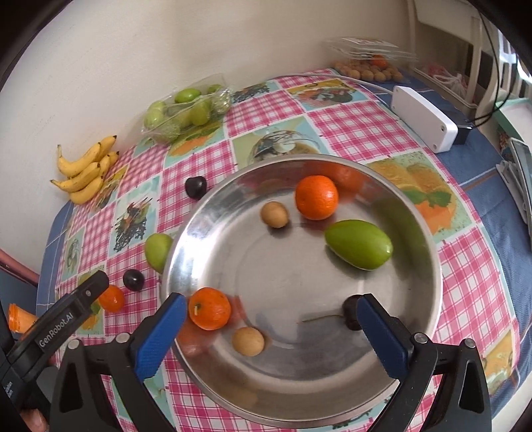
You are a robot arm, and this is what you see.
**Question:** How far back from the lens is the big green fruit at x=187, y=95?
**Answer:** Approx. 0.300 metres

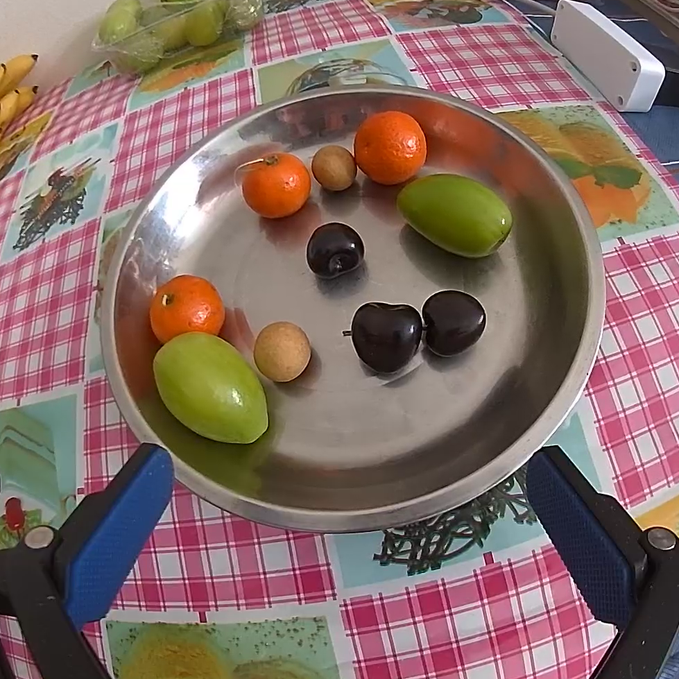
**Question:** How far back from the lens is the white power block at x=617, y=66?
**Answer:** Approx. 0.222 metres

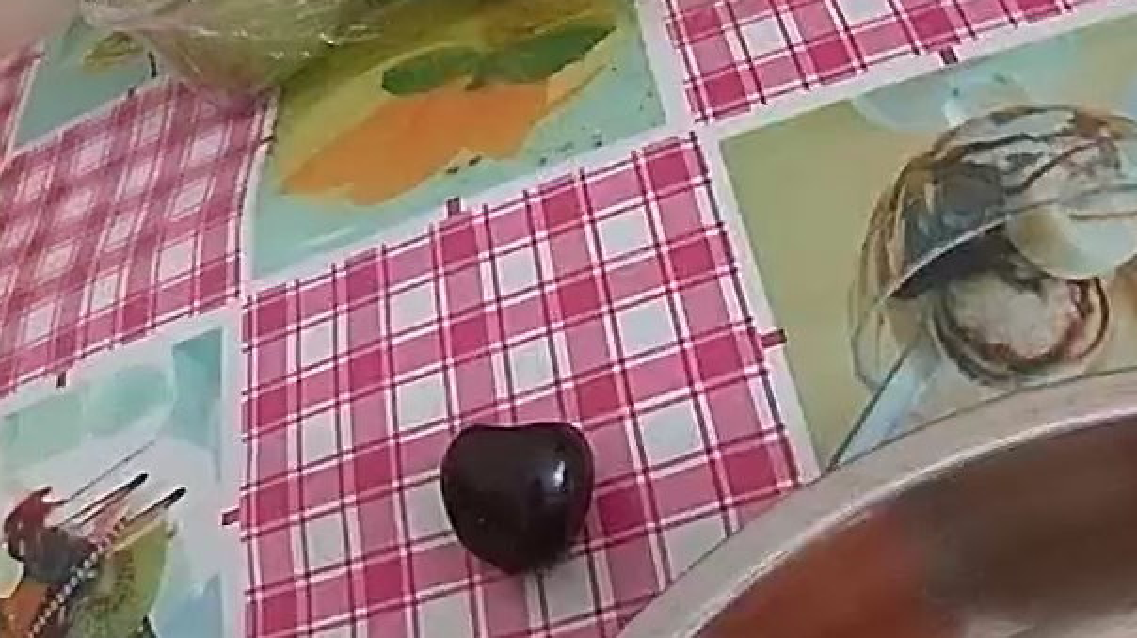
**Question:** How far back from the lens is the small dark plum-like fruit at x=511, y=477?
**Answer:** Approx. 0.206 metres

